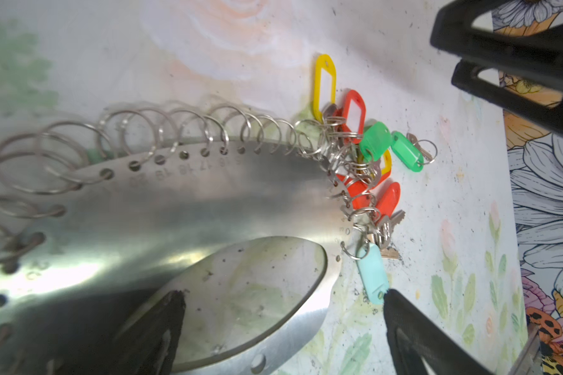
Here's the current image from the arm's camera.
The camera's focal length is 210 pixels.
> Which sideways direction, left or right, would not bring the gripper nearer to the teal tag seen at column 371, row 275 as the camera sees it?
left
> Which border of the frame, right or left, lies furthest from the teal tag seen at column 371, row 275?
left
